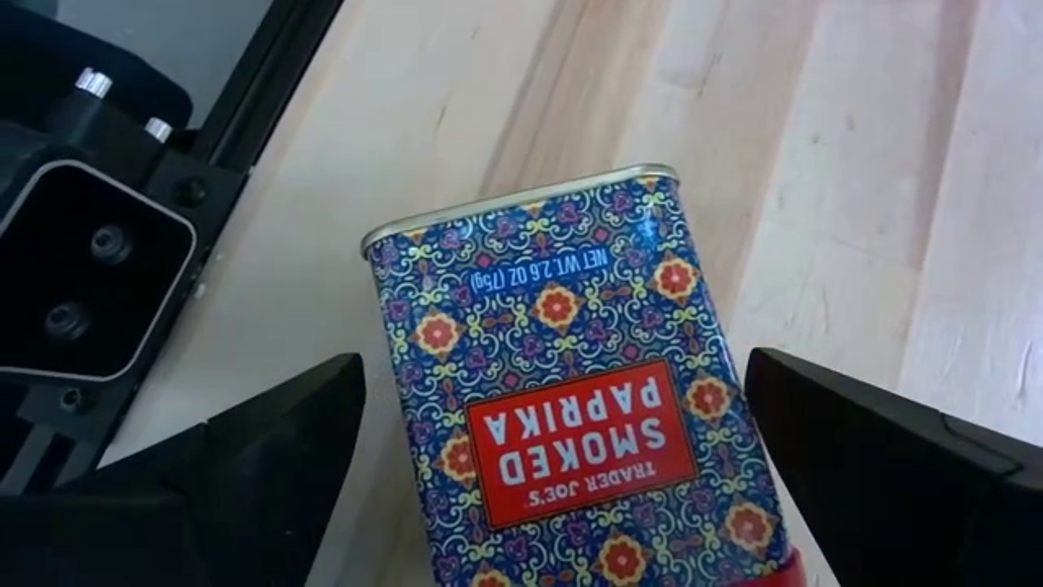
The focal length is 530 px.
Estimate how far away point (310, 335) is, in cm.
14.4
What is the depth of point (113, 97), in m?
0.120
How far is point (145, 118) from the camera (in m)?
0.145
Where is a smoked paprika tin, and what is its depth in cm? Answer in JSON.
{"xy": [589, 454], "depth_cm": 9.3}
